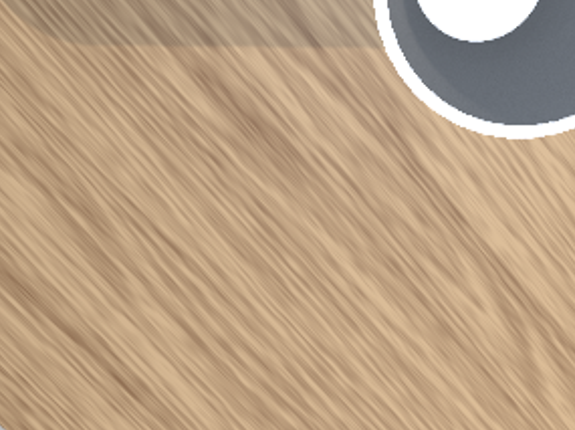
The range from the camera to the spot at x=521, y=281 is 342 millimeters.
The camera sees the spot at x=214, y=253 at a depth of 350 millimeters.
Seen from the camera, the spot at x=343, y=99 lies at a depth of 330 millimeters.
